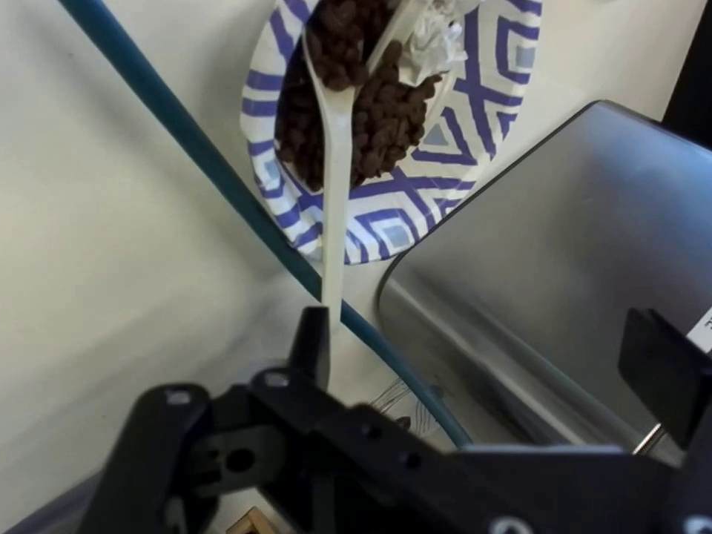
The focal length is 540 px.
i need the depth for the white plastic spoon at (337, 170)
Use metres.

around 0.21 m

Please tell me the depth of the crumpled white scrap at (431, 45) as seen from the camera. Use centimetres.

around 21 cm

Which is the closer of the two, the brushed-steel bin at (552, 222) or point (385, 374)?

the brushed-steel bin at (552, 222)

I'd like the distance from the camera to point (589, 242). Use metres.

around 0.31 m

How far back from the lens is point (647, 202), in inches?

around 13 in

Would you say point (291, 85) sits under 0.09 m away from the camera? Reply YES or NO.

NO

